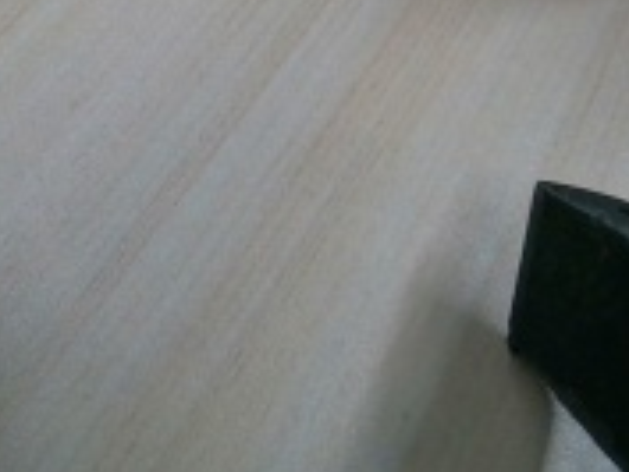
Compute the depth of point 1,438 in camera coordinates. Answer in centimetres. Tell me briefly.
Roughly 9 centimetres from the viewpoint.
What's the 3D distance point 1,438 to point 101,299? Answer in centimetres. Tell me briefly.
About 2 centimetres, straight-line.
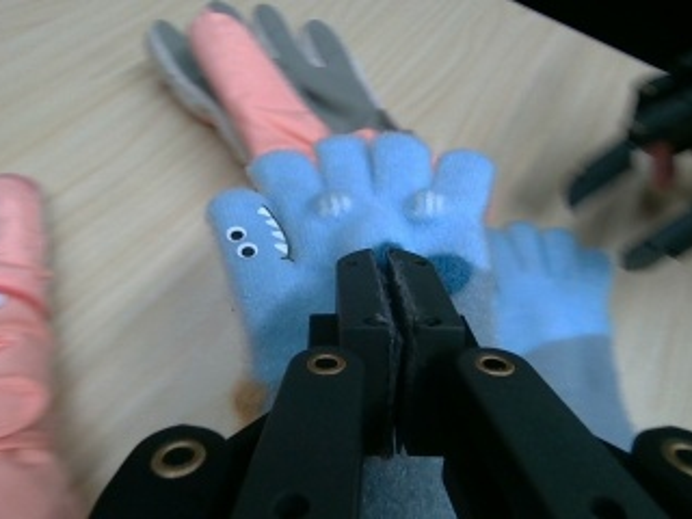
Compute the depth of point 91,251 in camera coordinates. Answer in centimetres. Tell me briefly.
Roughly 22 centimetres from the viewpoint.
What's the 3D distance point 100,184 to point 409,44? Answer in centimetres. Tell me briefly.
About 25 centimetres, straight-line.
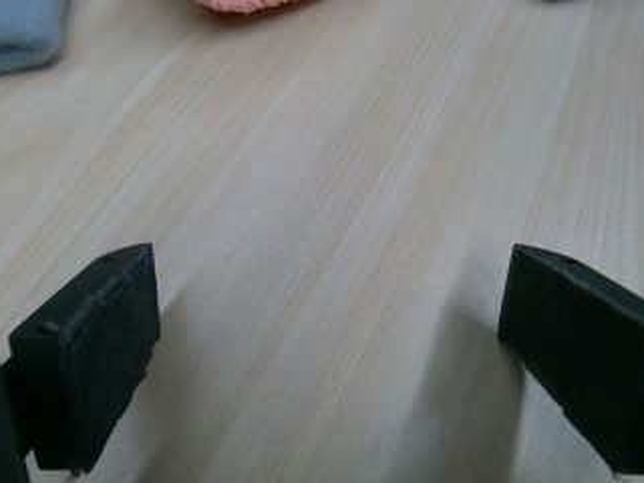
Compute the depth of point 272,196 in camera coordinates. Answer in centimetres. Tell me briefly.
Roughly 12 centimetres from the viewpoint.
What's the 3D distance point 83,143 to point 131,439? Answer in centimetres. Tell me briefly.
About 9 centimetres, straight-line.
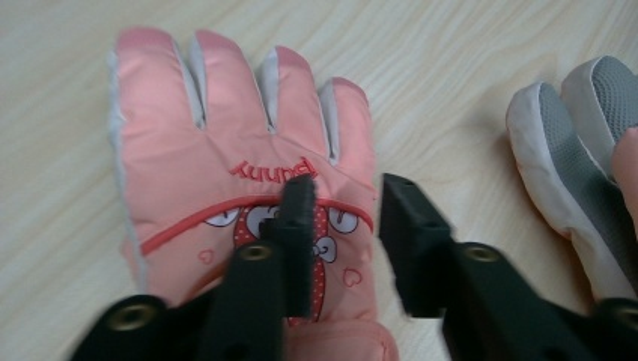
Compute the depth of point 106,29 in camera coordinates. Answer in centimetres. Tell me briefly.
Roughly 20 centimetres from the viewpoint.
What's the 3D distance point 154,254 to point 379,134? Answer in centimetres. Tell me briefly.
About 12 centimetres, straight-line.
